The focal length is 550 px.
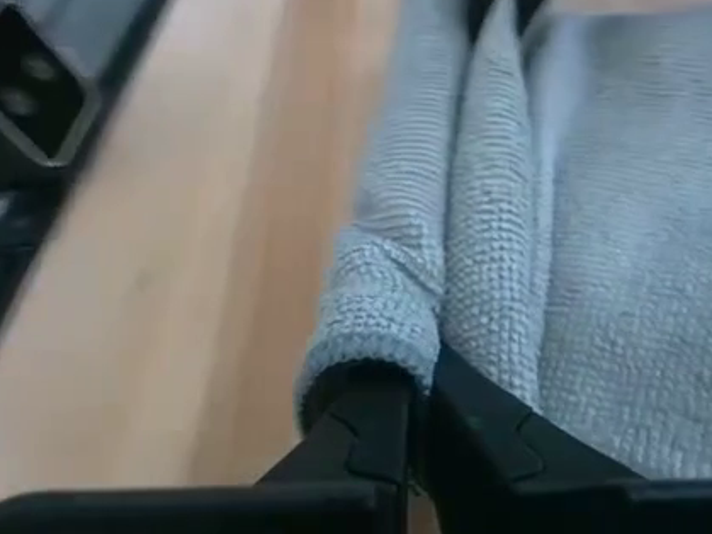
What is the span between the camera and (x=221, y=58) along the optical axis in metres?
0.20

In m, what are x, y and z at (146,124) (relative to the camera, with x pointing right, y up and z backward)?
(-0.070, 0.047, -0.187)

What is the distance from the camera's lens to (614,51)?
0.16m

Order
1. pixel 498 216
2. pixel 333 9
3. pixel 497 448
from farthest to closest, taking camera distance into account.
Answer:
1. pixel 333 9
2. pixel 498 216
3. pixel 497 448

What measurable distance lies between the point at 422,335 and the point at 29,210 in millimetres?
142

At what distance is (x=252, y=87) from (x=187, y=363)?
10.1 centimetres

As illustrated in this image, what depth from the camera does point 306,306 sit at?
12.6cm

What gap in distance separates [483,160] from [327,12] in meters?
0.11

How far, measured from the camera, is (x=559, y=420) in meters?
0.10

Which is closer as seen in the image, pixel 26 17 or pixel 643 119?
pixel 643 119

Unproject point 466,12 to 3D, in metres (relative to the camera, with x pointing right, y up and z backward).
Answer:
(0.032, 0.074, -0.160)

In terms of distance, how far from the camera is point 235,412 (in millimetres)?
115

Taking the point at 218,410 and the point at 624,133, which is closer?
the point at 218,410

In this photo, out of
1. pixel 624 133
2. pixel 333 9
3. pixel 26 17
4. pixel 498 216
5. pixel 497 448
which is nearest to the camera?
pixel 497 448

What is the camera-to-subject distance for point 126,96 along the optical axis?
7.94 inches

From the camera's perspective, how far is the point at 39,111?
0.17 metres

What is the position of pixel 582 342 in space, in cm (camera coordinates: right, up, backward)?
(4.5, -1.5, -10.7)

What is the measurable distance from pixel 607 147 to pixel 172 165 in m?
0.12

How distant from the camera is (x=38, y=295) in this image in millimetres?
151

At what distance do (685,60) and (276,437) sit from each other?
0.469ft

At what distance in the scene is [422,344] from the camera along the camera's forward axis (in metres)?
0.09

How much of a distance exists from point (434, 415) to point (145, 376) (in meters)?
0.07

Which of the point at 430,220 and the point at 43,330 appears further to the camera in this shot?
the point at 43,330
